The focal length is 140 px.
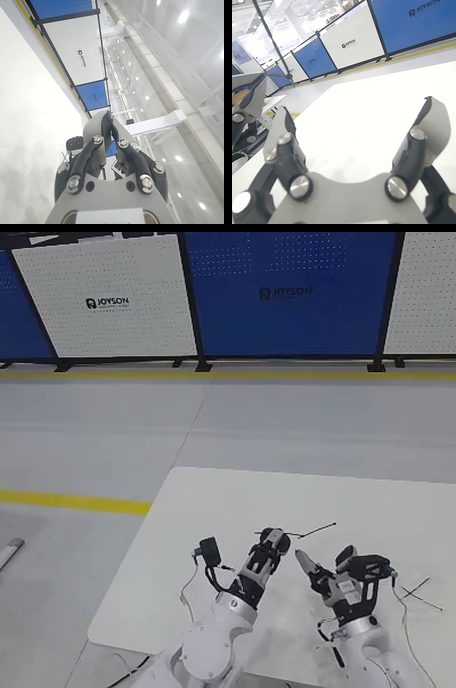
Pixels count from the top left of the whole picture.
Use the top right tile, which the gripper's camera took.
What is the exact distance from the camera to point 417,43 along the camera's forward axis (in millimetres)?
1849

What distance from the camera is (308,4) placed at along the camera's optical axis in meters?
5.774

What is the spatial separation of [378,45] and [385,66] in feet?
1.631

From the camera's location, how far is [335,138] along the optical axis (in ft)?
1.106

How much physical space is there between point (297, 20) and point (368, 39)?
18.176 feet

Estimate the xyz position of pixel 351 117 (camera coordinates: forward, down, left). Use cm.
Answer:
(37.4, 1.2, -2.6)

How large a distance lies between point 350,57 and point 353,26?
0.626 metres

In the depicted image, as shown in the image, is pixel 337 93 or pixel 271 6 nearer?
pixel 337 93

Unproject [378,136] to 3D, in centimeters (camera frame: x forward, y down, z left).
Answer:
(26.9, 5.1, -7.8)

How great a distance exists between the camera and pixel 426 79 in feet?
1.063

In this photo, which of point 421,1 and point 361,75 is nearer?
point 421,1

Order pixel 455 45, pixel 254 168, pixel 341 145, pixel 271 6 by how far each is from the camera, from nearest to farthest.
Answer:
pixel 341 145 < pixel 254 168 < pixel 455 45 < pixel 271 6

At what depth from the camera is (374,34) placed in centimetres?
207.7

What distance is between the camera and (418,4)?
5.001 feet

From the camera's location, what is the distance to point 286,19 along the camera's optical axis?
593.1 cm

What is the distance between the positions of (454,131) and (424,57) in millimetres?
1880

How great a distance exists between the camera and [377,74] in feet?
6.482

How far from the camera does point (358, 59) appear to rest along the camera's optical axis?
2613 mm

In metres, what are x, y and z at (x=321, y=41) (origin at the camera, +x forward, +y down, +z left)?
(2.732, -1.601, 0.463)

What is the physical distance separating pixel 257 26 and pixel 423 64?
23.640ft

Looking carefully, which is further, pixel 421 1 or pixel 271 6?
pixel 271 6

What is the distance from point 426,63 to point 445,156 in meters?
1.756

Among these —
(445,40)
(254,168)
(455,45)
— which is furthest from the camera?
(445,40)
